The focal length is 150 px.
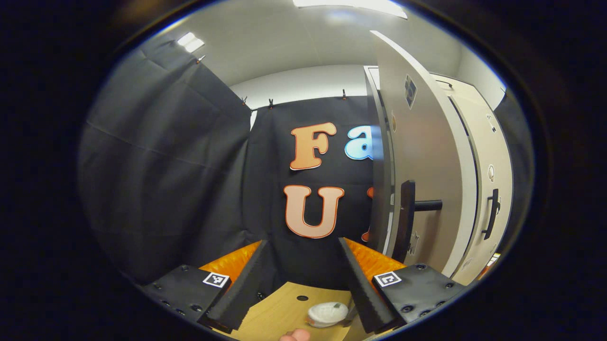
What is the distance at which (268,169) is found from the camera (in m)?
0.84

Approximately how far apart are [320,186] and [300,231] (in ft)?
0.93

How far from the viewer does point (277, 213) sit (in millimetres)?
792

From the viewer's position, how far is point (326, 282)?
2.146 ft

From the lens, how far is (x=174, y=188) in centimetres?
41.8

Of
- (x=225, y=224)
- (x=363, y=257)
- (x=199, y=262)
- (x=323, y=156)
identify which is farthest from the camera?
(x=323, y=156)

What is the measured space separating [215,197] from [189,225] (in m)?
0.20

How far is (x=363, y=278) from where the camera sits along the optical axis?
0.07 metres

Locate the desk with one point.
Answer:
(284,308)

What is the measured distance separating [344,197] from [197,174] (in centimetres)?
69.1

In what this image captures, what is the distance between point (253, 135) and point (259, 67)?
1.32m

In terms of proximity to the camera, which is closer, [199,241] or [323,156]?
[199,241]

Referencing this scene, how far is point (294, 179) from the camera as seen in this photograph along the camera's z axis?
804 millimetres

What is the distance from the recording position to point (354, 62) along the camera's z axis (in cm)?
113.2

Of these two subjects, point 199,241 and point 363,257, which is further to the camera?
point 199,241

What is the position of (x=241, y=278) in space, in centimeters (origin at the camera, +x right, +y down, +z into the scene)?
(-4.1, 8.1, 7.2)

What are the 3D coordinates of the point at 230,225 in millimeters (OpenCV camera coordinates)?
(-365, 299, 662)

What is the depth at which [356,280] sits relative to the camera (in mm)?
72
